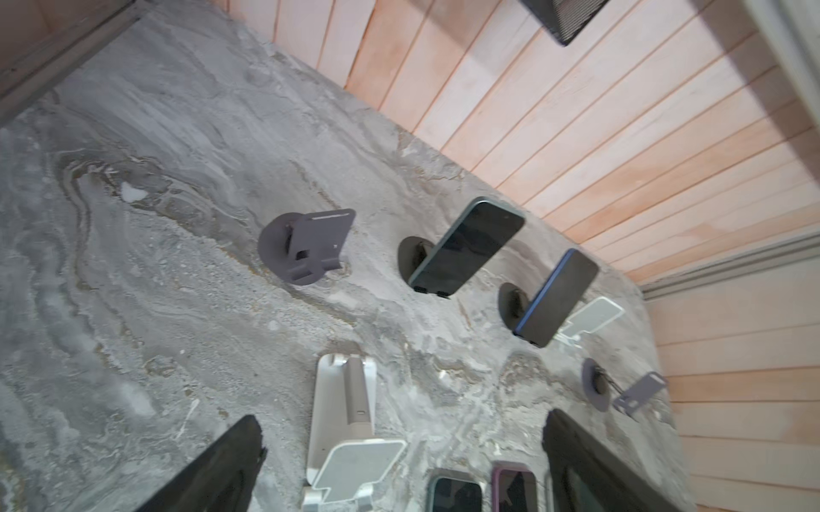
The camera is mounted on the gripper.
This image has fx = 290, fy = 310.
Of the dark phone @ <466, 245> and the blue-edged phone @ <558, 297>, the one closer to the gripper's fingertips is the dark phone.
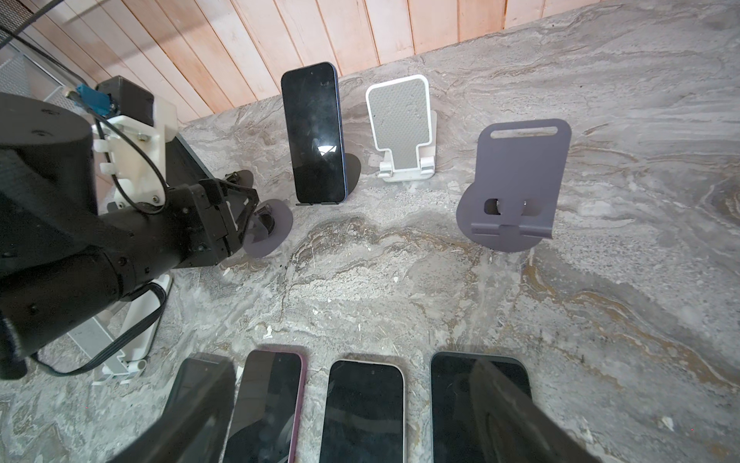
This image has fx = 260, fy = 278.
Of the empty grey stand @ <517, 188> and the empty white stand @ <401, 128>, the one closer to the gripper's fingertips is the empty grey stand.
